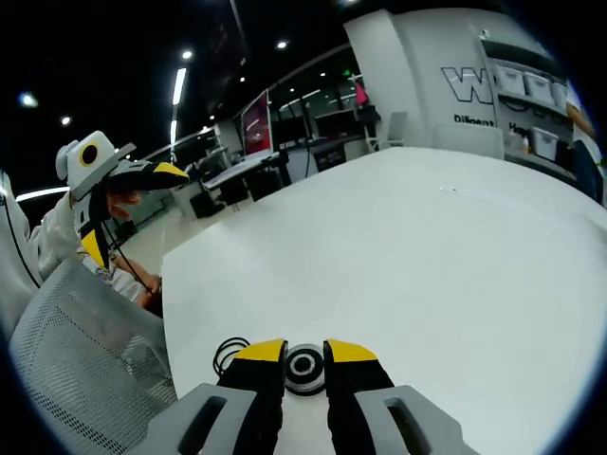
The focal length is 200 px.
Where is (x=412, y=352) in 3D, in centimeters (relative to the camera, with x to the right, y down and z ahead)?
(8.7, 9.2, 12.9)

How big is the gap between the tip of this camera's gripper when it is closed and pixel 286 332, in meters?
0.07

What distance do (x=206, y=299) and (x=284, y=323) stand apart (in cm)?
13.7

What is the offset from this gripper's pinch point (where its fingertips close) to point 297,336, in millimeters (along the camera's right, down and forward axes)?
(-13, 31, 50)

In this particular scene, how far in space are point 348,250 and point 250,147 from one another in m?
0.71

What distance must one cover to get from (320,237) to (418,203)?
0.20m

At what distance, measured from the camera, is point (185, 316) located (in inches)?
9.15

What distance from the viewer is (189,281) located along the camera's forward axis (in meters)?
0.31

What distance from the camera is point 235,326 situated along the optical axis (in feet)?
0.66

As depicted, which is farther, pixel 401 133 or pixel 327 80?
pixel 327 80

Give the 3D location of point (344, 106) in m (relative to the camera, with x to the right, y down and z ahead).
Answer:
(0.628, -2.187, 2.732)

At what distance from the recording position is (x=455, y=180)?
368 mm

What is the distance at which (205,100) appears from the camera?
291.4 cm

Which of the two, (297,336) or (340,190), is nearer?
(297,336)

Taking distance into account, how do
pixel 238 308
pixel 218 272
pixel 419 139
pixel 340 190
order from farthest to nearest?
pixel 419 139
pixel 340 190
pixel 218 272
pixel 238 308

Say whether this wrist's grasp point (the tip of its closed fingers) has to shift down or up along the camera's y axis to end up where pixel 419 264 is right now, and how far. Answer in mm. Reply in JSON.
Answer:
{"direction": "up", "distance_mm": 32}

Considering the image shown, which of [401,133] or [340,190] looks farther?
[401,133]

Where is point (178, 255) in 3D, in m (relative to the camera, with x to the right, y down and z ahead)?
(-0.313, 0.039, 0.420)

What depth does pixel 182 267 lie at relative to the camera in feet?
1.17

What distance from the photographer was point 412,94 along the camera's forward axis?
135.8 centimetres

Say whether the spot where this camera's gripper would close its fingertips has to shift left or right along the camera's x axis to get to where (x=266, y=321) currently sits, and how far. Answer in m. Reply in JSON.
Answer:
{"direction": "left", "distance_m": 0.046}

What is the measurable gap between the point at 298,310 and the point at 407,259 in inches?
5.56

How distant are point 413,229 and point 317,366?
0.751ft

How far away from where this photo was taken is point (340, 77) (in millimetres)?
2471

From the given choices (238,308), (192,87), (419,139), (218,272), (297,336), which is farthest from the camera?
(192,87)

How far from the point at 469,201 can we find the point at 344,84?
331.9 cm

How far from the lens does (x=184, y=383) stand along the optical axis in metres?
0.14
